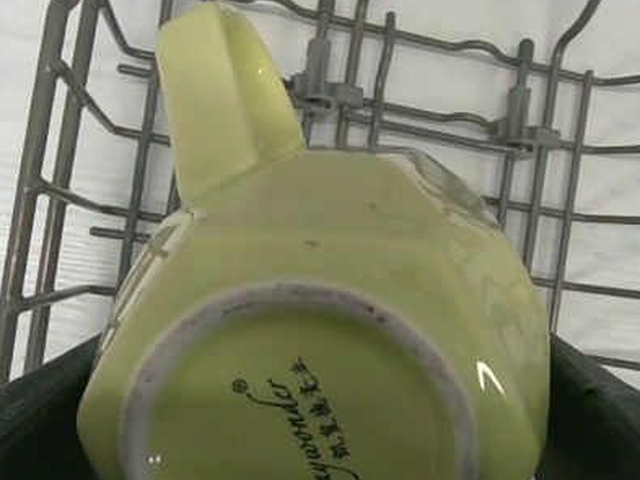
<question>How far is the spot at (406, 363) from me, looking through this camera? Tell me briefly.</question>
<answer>Maybe 9.2 cm.</answer>
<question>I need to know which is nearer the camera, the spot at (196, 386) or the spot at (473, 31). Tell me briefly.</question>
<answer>The spot at (196, 386), I think.</answer>
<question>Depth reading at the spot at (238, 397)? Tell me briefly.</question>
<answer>Close to 9.6 cm.</answer>
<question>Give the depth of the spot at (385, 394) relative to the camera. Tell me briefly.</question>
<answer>Close to 9.3 cm.</answer>
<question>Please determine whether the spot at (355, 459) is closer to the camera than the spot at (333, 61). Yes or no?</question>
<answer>Yes</answer>
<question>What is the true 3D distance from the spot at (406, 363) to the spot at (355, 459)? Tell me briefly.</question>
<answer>Somewhere around 1.6 cm.</answer>
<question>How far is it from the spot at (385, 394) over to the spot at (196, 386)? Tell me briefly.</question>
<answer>roughly 2.6 cm</answer>
